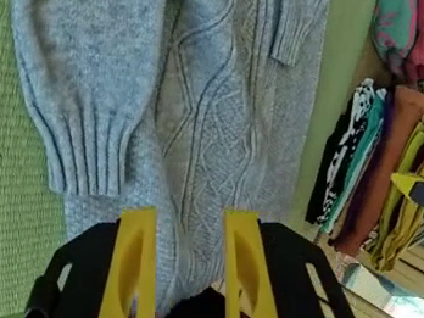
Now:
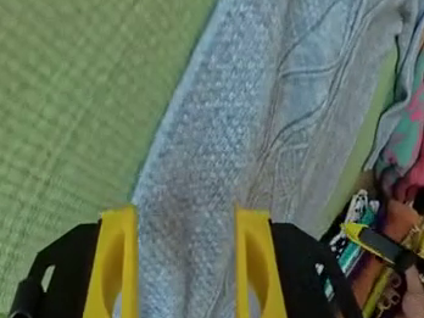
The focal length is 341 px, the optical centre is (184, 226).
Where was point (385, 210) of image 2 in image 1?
[392, 98]
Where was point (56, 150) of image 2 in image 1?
out of view
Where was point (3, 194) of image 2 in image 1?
out of view
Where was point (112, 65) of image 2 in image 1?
out of view
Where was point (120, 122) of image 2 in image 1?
[21, 174]
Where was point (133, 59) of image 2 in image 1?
[5, 132]
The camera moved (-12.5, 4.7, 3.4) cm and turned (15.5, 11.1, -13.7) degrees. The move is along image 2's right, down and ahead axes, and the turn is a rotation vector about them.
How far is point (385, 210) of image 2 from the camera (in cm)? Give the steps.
Same point in image 1: (392, 98)
Lens distortion: too large to triangulate
Estimated depth ≈ 75.4 cm
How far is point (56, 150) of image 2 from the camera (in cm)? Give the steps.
Same point in image 1: out of view, so can't triangulate
Estimated depth ≈ 16.3 cm
